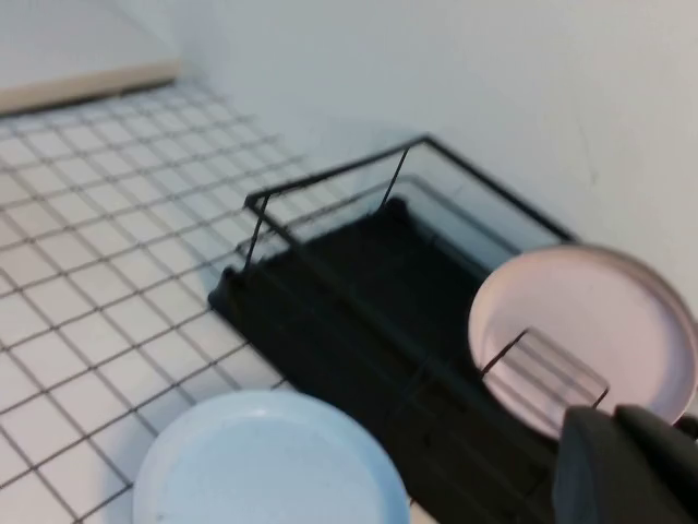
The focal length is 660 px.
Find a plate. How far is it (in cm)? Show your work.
Pixel: (251, 457)
Edge pixels: (146, 457), (387, 457)
Size in the image = 387 - 146 = 241 px
Real size ≈ 16.9 cm
Distance = focal length × real size / size in the image = 660 × 16.9 / 241 = 46.3 cm
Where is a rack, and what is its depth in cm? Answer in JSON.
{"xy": [340, 326], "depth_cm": 58.1}
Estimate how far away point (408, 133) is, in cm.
74.3
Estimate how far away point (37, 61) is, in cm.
71.4
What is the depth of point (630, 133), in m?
0.602
